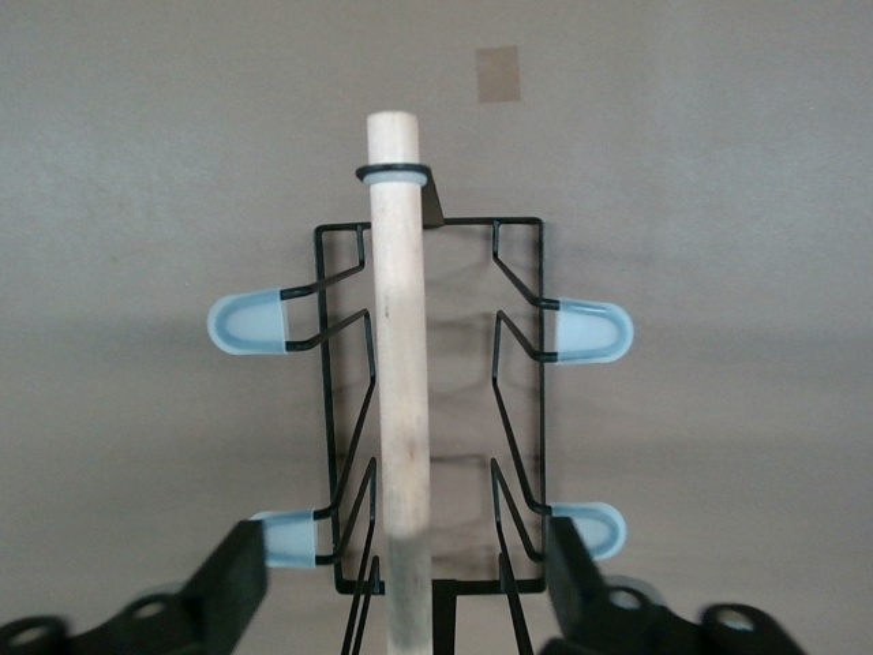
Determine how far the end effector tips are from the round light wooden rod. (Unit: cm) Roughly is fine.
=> about 12 cm
